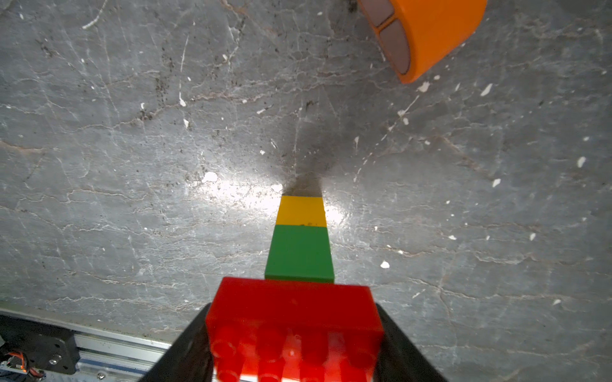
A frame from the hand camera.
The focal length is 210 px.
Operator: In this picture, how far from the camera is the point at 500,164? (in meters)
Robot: 0.147 m, roughly.
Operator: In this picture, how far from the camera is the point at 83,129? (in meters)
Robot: 0.154 m, roughly.
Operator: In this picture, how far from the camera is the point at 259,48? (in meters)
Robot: 0.128 m, roughly.
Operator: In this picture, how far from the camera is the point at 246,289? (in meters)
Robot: 0.089 m, roughly.
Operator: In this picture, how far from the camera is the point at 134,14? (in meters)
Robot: 0.125 m, roughly.
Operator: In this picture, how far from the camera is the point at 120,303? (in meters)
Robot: 0.224 m, roughly.
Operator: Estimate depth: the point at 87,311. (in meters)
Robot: Maybe 0.232 m.
